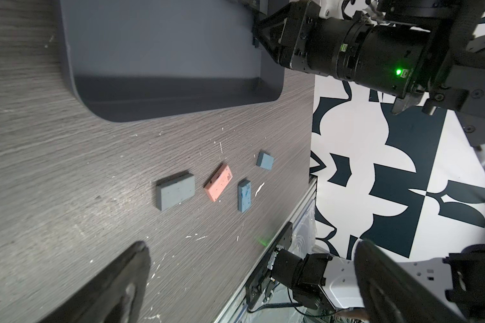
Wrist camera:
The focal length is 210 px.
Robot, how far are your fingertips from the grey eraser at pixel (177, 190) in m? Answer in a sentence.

The gap between the jaw tips and the grey eraser at pixel (177, 190) is about 0.163m.

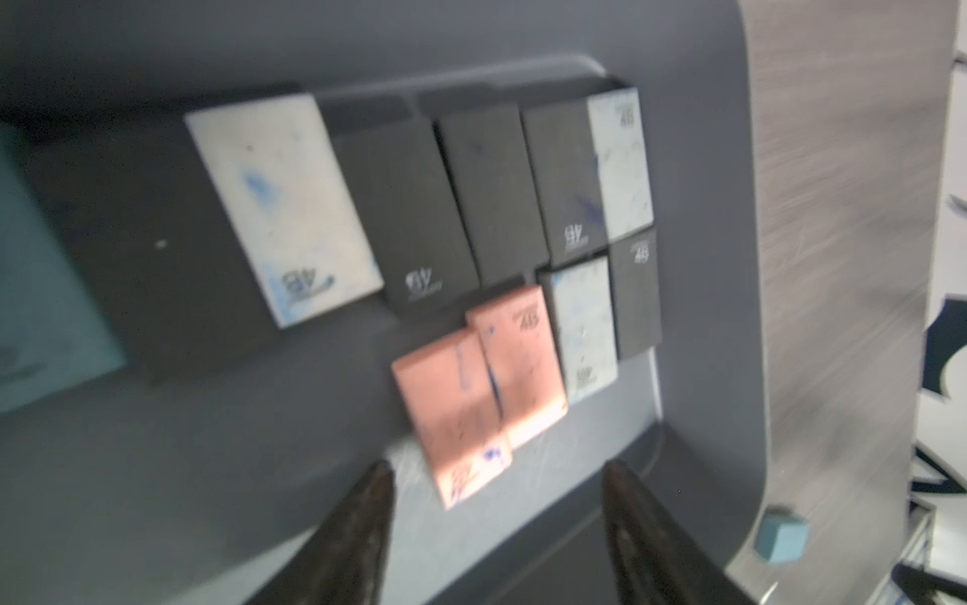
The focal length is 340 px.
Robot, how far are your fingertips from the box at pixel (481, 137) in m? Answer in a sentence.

The gap between the jaw tips and the box at pixel (481, 137) is about 0.089m.

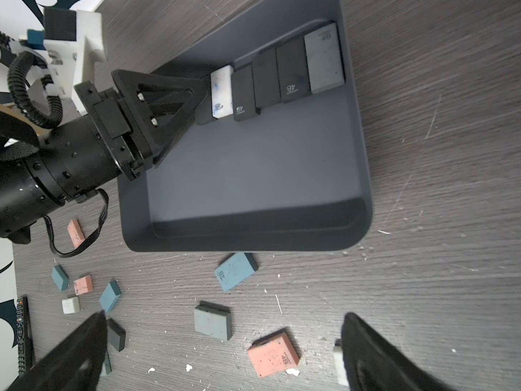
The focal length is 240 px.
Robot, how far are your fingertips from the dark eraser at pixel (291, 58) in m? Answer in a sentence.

The gap between the jaw tips and the dark eraser at pixel (291, 58) is about 0.201m.

